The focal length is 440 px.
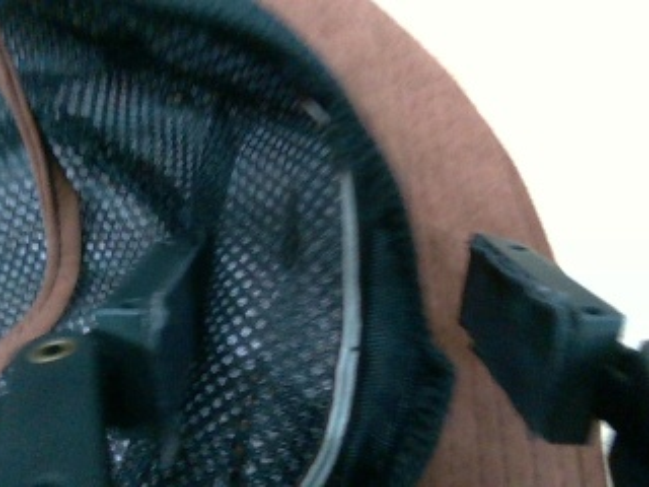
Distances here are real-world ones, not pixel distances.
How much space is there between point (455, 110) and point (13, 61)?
9.8 cm

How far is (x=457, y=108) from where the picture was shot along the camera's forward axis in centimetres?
9.8

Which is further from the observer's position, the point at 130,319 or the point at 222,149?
the point at 222,149

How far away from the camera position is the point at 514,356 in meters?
0.078

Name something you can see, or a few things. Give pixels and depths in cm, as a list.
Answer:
- hat (388, 305): 8.8 cm

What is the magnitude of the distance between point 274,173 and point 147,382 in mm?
49

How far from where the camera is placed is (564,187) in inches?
6.41

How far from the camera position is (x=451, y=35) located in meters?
0.183

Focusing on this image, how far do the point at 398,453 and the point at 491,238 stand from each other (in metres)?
0.046

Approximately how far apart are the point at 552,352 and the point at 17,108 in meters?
0.116

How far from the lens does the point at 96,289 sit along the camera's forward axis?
97 millimetres

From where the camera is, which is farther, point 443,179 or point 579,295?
point 443,179

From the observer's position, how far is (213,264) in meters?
0.094

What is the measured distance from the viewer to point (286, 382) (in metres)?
0.090

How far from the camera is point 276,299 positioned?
0.093m

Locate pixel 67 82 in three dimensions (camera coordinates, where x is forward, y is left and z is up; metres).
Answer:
(0.093, 0.057, 0.036)

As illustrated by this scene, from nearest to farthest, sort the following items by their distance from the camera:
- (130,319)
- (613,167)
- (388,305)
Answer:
(130,319), (388,305), (613,167)

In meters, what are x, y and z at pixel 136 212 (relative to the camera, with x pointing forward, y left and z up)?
(0.097, 0.043, 0.007)
